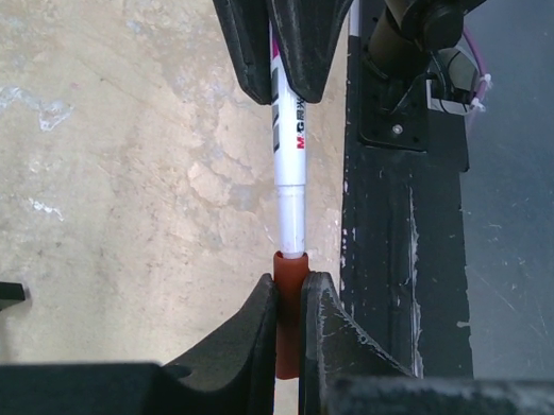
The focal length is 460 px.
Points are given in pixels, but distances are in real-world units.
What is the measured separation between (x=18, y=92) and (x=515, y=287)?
0.45 m

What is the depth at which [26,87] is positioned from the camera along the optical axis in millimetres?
394

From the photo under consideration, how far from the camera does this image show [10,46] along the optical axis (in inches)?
15.99

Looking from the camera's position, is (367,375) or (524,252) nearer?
(367,375)

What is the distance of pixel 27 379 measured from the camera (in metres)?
0.04

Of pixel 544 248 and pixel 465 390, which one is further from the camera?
pixel 544 248

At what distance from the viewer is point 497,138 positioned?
44.4 cm

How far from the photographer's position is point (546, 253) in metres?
0.40

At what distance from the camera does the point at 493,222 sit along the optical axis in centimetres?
40.6

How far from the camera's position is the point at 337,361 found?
78 millimetres

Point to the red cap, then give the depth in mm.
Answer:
[289,265], 140 mm

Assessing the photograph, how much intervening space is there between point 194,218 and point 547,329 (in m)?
0.32

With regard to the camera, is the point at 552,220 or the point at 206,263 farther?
the point at 552,220

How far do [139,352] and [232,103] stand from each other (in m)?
0.22

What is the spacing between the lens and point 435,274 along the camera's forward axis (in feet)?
1.24

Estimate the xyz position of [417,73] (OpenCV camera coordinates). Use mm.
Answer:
(135, -129, 426)

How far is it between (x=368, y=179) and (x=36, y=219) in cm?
26.6

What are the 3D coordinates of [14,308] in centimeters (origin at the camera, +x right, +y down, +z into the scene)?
(-17.8, 6.9, 32.9)
